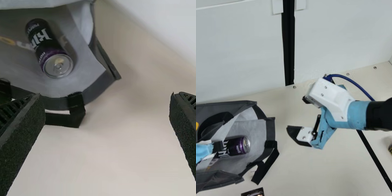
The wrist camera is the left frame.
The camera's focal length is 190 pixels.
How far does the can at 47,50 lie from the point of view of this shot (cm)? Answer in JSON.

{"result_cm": 32.4}

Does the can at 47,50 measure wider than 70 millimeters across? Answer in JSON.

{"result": false}

